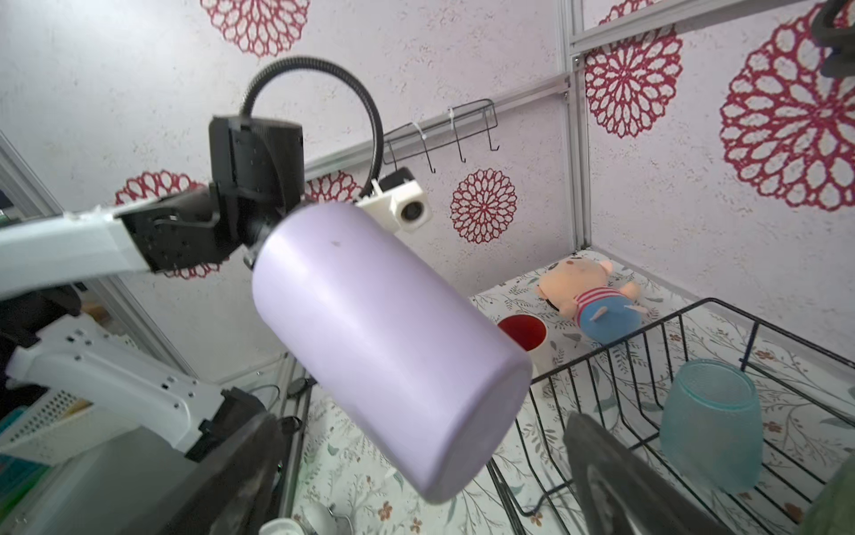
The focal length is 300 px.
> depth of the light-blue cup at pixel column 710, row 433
around 271 millimeters
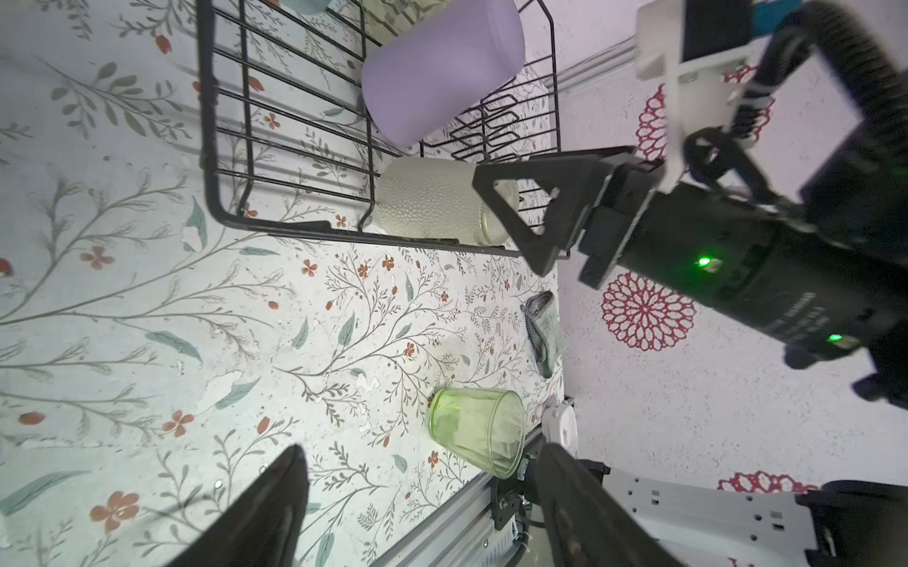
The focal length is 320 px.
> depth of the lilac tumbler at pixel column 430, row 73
around 258 millimeters
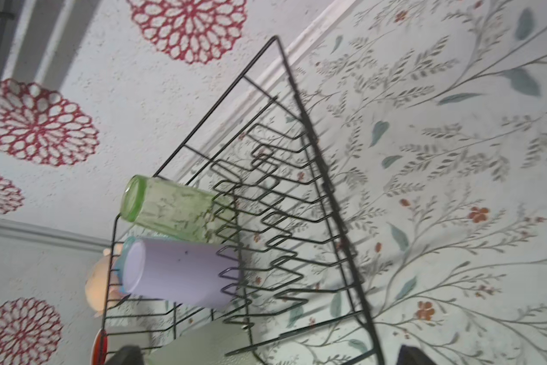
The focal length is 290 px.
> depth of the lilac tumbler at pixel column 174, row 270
around 349 millimeters
